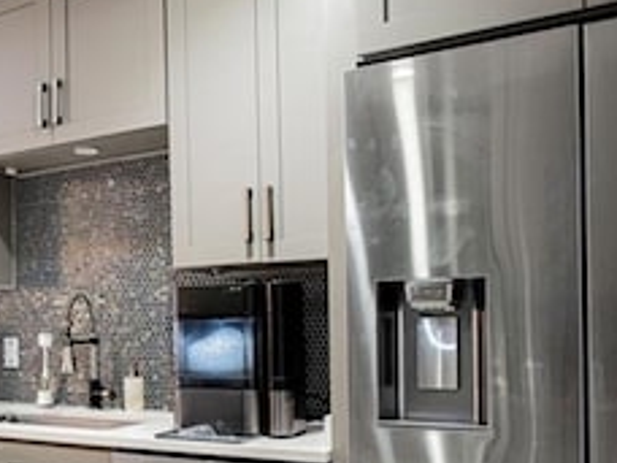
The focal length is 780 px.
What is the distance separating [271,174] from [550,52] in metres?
0.83

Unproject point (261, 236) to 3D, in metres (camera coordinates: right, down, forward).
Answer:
(-0.16, 0.02, 2.41)

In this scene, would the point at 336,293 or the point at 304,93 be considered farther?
the point at 304,93

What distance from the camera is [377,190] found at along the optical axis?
1.94 metres

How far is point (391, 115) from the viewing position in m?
1.95

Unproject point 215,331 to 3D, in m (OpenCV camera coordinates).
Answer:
(-0.28, 0.30, 2.31)

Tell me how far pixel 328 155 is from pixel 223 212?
0.50 m

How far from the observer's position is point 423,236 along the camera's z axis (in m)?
1.90

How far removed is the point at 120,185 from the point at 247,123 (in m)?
0.84

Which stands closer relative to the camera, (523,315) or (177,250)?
(523,315)

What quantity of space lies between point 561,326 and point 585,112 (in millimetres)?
440

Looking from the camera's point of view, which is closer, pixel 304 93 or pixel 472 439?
pixel 472 439

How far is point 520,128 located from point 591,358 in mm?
505

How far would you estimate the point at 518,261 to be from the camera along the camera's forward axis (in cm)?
183

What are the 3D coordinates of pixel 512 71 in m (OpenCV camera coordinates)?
(0.41, -0.33, 1.89)

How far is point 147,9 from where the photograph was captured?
266 cm

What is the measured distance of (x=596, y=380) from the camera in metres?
1.75

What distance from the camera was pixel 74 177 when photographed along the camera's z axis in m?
3.16

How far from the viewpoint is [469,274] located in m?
1.85

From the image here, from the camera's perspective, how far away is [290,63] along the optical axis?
2.42 meters

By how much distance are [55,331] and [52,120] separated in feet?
2.99
